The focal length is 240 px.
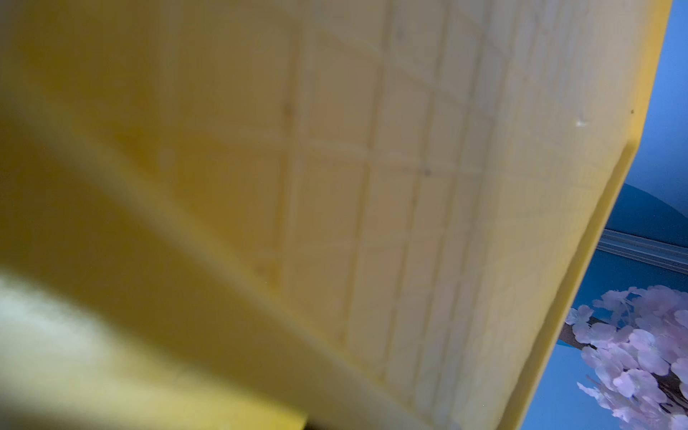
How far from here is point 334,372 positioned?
6.9cm

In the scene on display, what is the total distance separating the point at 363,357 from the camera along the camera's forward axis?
78mm

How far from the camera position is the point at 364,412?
0.195 ft

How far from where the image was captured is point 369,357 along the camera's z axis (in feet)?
0.256

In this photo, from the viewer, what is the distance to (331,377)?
0.221 ft

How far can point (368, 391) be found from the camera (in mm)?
65

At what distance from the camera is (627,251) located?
1.551ft

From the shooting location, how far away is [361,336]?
0.075 meters
